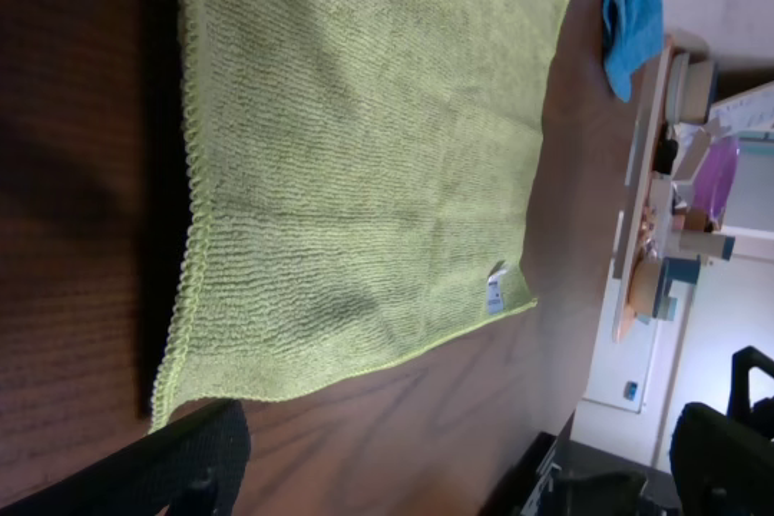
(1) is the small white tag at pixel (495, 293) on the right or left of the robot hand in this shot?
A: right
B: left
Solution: A
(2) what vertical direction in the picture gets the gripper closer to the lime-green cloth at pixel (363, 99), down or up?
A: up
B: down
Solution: A
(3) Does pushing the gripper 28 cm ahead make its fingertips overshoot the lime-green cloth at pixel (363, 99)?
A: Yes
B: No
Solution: A
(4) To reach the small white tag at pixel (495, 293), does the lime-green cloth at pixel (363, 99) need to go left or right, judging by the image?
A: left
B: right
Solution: B
